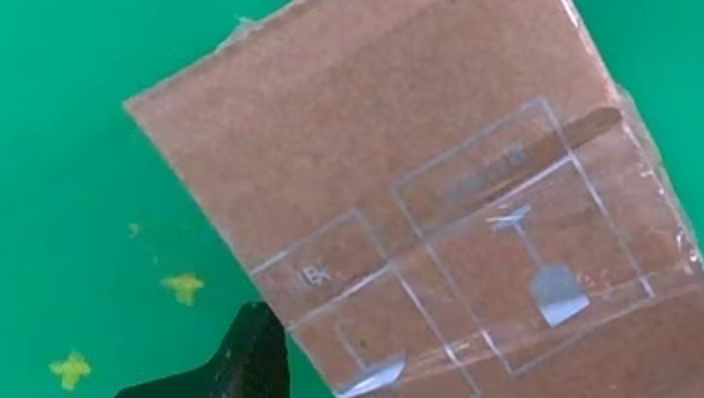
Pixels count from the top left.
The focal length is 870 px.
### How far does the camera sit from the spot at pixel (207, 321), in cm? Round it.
38

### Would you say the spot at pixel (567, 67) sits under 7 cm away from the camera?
No.

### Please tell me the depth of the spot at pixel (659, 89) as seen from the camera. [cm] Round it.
35

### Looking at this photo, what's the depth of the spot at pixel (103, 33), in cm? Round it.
34

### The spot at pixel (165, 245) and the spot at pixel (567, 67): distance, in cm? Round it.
25

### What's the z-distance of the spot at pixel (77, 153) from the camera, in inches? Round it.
14

